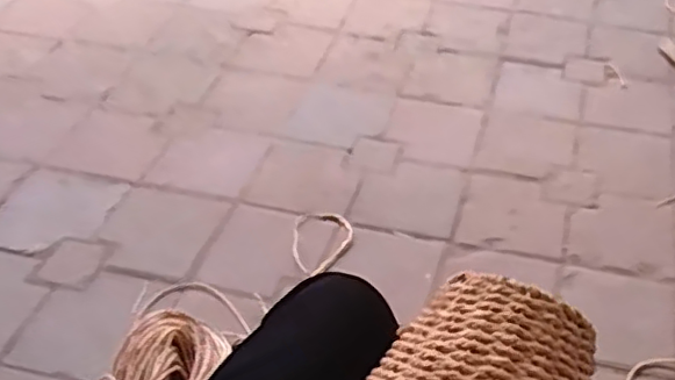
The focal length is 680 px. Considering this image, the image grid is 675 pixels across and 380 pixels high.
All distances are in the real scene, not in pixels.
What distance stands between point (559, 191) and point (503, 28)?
2.103ft

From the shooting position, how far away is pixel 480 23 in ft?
5.878

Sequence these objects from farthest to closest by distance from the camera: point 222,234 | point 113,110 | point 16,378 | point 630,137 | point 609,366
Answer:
point 113,110, point 630,137, point 222,234, point 16,378, point 609,366

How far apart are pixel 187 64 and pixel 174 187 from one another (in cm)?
43.2

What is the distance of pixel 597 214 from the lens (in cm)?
124.6

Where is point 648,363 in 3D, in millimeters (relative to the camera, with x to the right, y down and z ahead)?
(491, 271, 994)

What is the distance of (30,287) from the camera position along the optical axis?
124.4 cm

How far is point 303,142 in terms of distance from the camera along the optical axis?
1478 mm

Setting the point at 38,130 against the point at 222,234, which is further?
the point at 38,130

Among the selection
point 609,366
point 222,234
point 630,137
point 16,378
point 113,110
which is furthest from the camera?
point 113,110

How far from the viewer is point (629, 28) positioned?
1717 millimetres

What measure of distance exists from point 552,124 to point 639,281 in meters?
0.460

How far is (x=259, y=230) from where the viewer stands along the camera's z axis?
4.163ft

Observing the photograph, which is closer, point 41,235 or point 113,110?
point 41,235

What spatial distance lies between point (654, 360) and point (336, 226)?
1.974 feet

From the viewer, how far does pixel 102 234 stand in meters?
1.314

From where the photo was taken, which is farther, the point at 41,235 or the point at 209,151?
the point at 209,151

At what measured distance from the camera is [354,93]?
63.19 inches

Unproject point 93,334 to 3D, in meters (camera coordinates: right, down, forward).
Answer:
(-0.378, 0.232, 1.142)

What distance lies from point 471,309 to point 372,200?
0.875 metres

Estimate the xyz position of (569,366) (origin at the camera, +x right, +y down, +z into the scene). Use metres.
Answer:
(0.156, 0.118, 0.430)

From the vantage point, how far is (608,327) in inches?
40.82

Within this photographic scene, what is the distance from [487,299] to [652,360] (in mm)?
700
